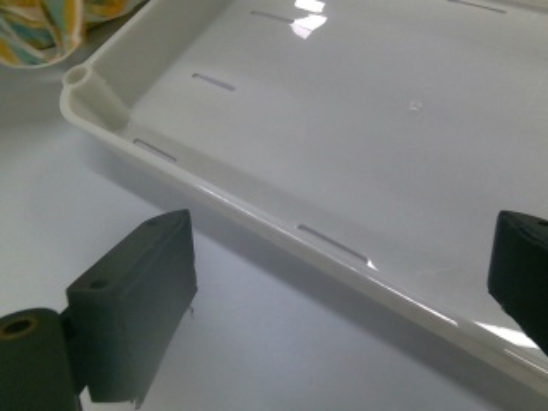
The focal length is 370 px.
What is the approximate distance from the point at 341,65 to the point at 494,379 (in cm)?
17.3

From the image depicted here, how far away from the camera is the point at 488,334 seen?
5.35 inches

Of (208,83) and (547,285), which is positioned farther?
(208,83)

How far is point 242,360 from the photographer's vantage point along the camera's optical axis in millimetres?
155

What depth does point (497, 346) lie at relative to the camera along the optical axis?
0.133m

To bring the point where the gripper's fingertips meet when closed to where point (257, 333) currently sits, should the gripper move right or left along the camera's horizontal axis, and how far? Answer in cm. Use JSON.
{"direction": "left", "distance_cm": 2.6}

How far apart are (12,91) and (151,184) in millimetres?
145

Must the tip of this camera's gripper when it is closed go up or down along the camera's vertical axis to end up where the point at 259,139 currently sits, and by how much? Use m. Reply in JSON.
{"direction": "up", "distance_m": 0.042}

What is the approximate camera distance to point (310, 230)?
6.81 inches

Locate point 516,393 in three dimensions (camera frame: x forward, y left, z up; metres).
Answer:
(0.127, -0.088, -0.068)

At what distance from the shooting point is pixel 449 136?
0.177m

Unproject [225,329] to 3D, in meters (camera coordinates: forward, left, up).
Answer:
(0.162, 0.020, -0.053)

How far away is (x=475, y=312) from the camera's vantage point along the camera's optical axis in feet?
0.463

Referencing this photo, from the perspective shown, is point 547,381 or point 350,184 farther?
point 350,184

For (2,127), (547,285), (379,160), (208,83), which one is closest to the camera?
(547,285)

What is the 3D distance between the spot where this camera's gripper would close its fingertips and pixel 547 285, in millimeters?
55

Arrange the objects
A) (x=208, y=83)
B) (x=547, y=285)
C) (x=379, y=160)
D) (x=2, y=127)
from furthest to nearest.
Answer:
1. (x=2, y=127)
2. (x=208, y=83)
3. (x=379, y=160)
4. (x=547, y=285)

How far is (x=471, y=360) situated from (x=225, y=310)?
0.102 metres

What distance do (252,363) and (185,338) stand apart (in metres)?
0.032

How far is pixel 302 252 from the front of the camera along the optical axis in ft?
0.547

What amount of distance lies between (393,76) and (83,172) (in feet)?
0.602

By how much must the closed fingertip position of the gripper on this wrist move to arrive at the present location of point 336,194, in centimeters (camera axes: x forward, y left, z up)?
(6.7, -1.1, 1.2)

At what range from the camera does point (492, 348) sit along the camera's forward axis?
0.132 m

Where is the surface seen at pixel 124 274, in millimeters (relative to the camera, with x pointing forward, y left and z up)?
(71, 27, -13)

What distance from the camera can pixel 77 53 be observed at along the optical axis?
10.70 inches

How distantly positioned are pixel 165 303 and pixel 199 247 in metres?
0.100

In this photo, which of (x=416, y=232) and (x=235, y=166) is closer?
(x=416, y=232)
